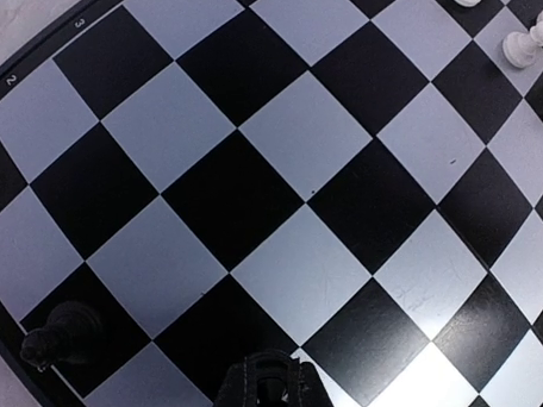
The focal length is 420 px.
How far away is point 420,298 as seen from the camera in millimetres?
130

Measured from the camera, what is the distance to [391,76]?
5.46 inches

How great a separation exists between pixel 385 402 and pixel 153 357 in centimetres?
7.5

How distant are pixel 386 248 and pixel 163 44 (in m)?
0.099

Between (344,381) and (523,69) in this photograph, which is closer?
(344,381)

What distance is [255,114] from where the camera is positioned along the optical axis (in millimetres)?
131

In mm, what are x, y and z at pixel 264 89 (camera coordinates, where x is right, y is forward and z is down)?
(-2, 133, -37)

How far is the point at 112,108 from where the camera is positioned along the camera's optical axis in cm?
12.7

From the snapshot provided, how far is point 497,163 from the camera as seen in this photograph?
0.459ft

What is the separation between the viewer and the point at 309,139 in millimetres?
132

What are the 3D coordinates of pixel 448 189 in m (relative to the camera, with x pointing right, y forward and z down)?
(0.061, 0.136, -0.004)

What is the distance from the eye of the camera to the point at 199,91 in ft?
0.428

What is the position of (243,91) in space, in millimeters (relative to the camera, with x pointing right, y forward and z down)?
(-9, 132, -36)

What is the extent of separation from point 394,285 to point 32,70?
0.466 ft

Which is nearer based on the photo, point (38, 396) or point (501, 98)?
point (38, 396)

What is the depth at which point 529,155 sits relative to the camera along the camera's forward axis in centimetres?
14.2

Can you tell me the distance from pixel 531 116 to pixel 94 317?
0.569ft

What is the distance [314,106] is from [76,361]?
0.359ft

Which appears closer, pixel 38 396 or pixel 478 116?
pixel 38 396

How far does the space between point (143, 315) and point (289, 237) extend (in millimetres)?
51

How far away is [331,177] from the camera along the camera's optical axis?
0.132 metres
